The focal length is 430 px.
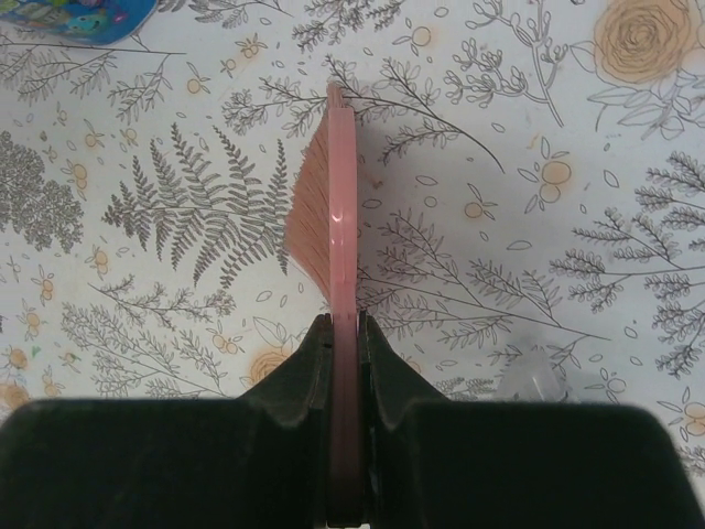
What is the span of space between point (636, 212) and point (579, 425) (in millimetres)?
208

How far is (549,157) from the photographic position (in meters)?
0.207

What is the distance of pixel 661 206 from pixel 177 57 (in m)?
0.269

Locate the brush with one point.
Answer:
(336, 209)

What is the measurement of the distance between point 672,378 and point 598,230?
0.272 feet

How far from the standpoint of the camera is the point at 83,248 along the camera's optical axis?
12.04 inches

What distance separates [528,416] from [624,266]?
0.211 m

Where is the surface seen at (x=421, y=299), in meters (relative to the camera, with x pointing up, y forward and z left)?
(-0.017, 0.241, -0.038)

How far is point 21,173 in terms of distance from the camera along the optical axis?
1.010 feet

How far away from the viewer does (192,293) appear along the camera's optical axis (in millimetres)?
286

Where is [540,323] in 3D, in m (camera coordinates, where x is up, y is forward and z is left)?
(-0.028, 0.225, -0.098)

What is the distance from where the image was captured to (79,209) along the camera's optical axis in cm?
29.9

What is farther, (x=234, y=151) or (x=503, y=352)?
(x=234, y=151)

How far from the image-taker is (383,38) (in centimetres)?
21.7

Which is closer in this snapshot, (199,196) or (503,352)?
(503,352)

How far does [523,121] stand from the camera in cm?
20.7

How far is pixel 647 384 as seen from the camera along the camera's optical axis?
0.216m

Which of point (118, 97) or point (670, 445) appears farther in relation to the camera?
point (118, 97)
